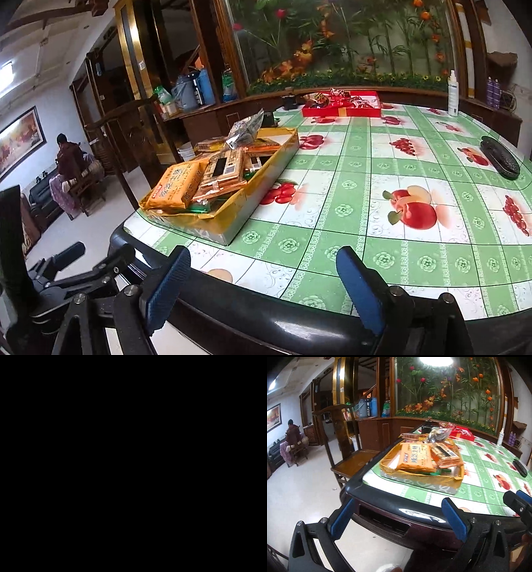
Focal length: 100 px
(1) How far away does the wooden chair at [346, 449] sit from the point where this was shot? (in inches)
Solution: 33.2 inches.
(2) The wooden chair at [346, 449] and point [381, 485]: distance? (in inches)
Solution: 30.9 inches.
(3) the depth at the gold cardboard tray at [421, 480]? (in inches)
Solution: 8.0 inches.
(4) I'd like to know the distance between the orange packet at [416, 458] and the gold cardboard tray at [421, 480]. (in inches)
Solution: 1.8 inches.
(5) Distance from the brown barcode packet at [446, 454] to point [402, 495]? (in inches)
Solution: 5.4 inches.
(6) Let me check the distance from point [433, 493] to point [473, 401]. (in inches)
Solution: 66.1 inches.
